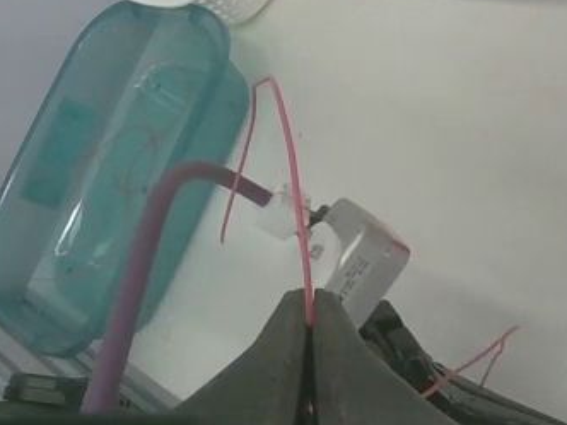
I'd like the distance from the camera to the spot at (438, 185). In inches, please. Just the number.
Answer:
21.1
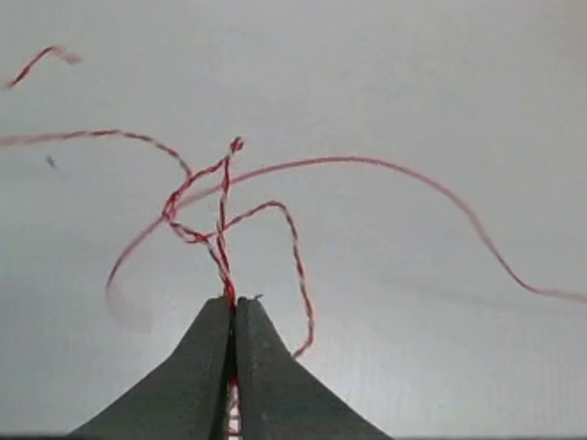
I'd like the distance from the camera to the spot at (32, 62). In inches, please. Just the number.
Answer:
12.8
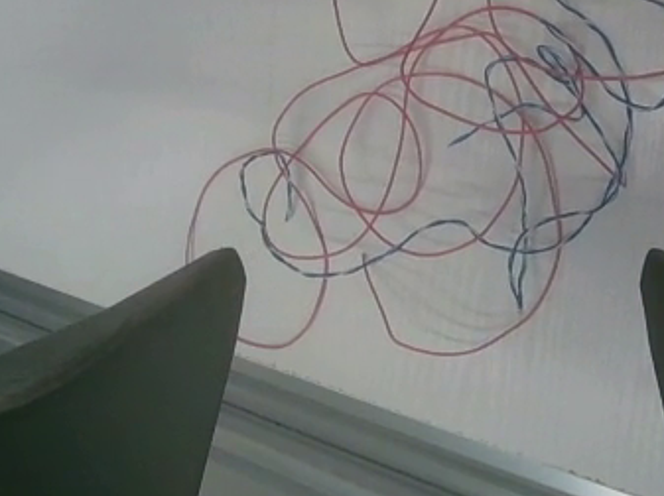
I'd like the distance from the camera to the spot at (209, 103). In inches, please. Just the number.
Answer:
14.2
